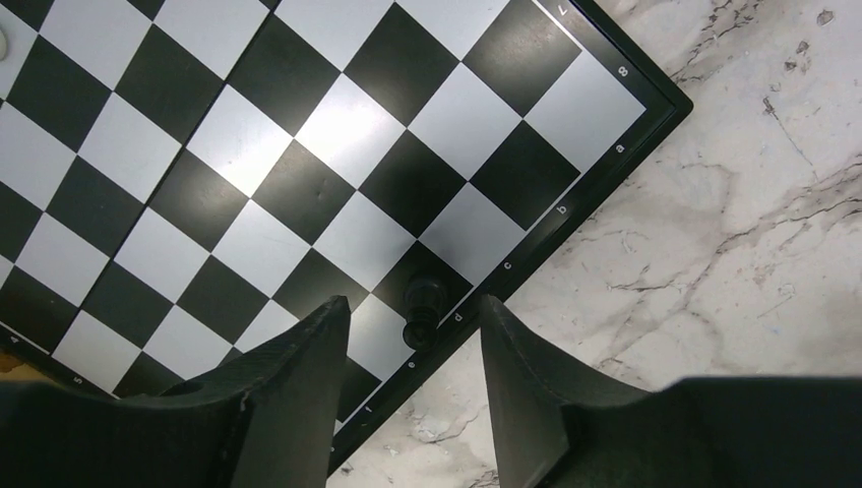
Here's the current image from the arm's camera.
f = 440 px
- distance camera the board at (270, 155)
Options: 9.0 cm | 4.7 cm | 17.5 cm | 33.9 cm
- 17.5 cm
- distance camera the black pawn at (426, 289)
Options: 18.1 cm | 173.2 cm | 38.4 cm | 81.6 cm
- 18.1 cm
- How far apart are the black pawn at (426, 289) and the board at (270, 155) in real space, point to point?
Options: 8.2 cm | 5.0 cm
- 8.2 cm
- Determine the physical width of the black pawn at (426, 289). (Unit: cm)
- 1.3 cm
